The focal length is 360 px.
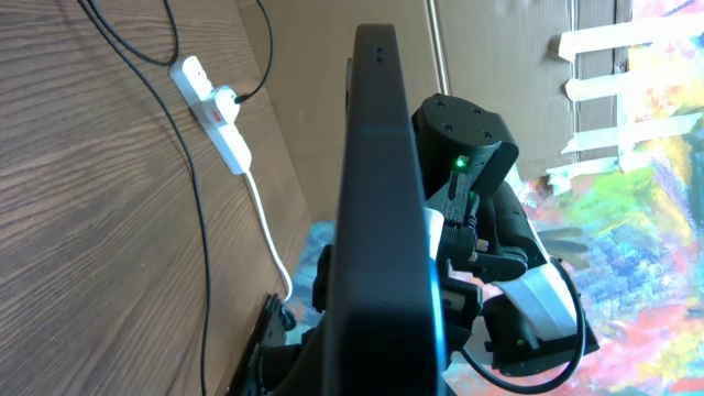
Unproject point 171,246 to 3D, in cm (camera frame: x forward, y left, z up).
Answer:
(44.7, 22.9, -6.1)

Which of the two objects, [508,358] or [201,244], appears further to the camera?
[201,244]

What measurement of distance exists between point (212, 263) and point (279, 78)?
540 millimetres

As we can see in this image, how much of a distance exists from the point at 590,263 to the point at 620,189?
0.254 m

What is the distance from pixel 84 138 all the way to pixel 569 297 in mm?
531

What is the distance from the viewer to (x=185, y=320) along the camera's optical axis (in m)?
0.443

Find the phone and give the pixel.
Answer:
(380, 198)

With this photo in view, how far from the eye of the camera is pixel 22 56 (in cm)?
31.4

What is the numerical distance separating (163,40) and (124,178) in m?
0.246

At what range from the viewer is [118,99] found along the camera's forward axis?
0.413 m

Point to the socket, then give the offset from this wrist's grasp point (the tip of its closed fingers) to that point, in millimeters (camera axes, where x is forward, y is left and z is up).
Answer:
[215, 105], offset (447, 209, 176)

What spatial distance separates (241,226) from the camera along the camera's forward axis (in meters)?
0.633

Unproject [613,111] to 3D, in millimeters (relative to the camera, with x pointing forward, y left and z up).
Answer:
(898, -660, 221)

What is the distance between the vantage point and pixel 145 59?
0.474m

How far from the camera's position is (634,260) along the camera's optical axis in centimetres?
109.1

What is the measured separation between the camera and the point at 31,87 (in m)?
0.316

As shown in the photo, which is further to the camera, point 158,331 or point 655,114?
point 655,114

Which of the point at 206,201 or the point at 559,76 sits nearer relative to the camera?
the point at 206,201

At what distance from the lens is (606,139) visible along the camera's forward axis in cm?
93.0
